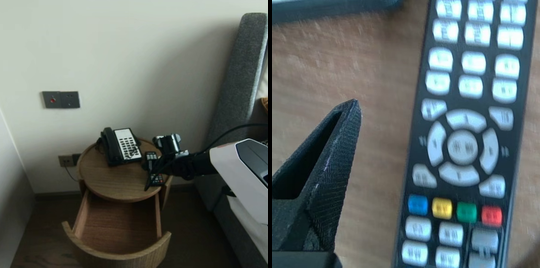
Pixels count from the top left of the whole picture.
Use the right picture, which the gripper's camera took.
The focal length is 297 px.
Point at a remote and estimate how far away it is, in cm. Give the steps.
Position in the image: (474, 65)
Edges: (414, 109), (522, 122)
Apparent span = √((522 - 414)² + (122 - 109)²) = 109 px
Physical span ≈ 5.2 cm
Distance from the camera = focal length · physical span / apparent span = 297 · 5.2 / 109 = 14.2 cm
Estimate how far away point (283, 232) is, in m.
0.065
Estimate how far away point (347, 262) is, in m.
0.162
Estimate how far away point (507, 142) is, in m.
0.137
